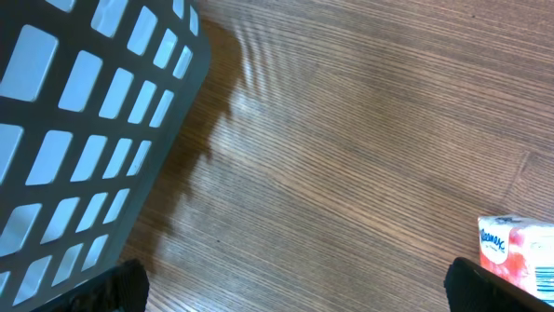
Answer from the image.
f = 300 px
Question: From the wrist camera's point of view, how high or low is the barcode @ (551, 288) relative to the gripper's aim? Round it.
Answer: Down by 0.06 metres.

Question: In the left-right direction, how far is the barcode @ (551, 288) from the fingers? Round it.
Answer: Right by 0.14 metres.

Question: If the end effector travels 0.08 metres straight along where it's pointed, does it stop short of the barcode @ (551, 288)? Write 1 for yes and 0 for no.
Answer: 0

